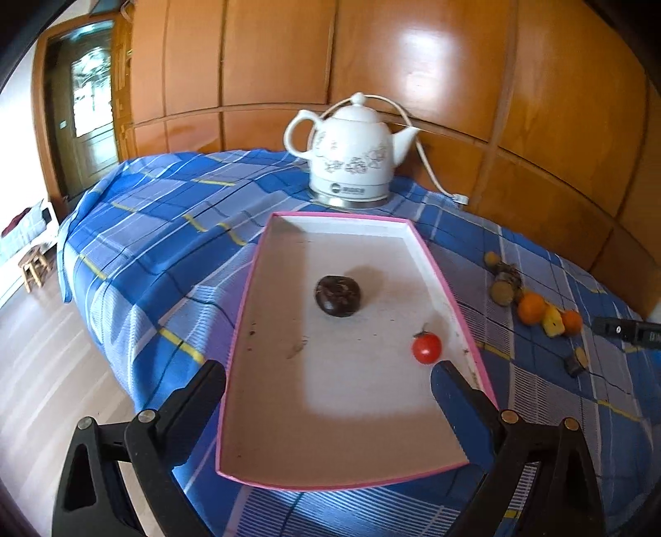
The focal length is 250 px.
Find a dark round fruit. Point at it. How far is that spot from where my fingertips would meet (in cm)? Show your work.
Where the fingertips would meet: at (328, 354), depth: about 13.1 cm
Dark round fruit: at (338, 295), depth: about 21.7 cm
Ahead = object depth - fingertip depth = 21.7 - 13.1 = 8.6 cm
Right of the fingertips: about 0.8 cm
Down from the fingertips: about -2.8 cm
Total distance = sqrt(ahead^2 + right^2 + down^2) = sqrt(8.6^2 + 0.8^2 + (-2.8)^2) = 9.1 cm
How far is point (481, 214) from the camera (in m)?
0.49
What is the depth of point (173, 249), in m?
0.29
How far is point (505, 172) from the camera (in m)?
0.40
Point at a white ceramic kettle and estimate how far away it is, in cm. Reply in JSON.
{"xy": [351, 159], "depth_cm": 35.6}
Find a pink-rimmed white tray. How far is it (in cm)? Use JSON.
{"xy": [446, 289], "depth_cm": 23.2}
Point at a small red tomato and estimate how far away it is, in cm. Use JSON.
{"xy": [426, 348], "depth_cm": 18.9}
